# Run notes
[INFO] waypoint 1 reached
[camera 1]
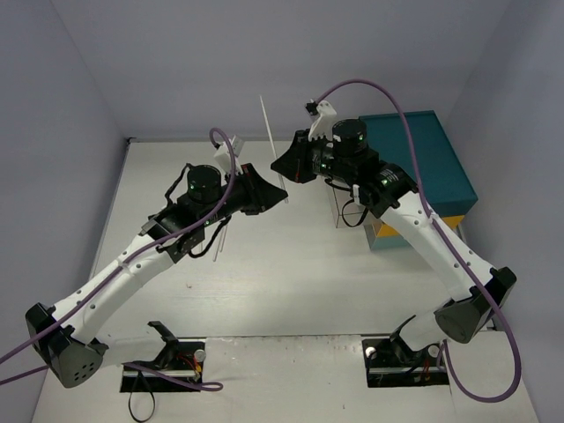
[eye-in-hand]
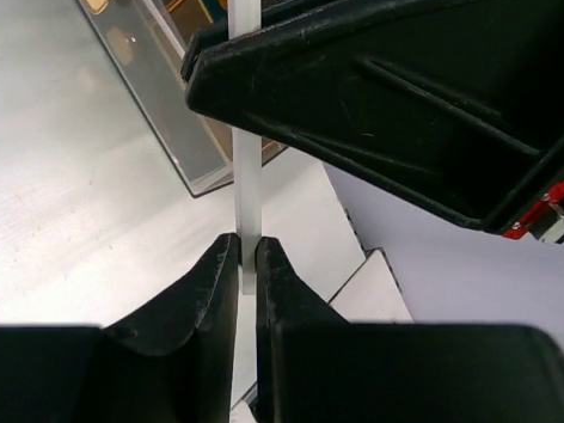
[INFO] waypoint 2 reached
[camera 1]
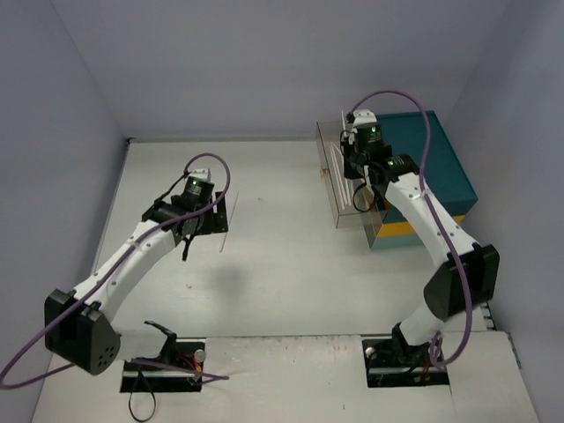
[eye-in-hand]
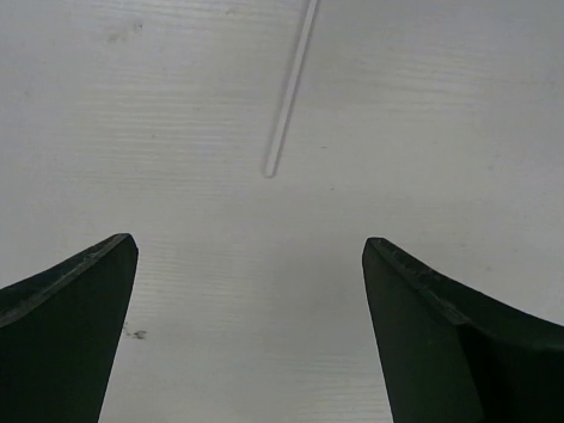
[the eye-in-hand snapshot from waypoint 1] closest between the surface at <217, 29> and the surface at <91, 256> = The surface at <217, 29>
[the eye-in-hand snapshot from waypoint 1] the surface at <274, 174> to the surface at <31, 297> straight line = 37 centimetres
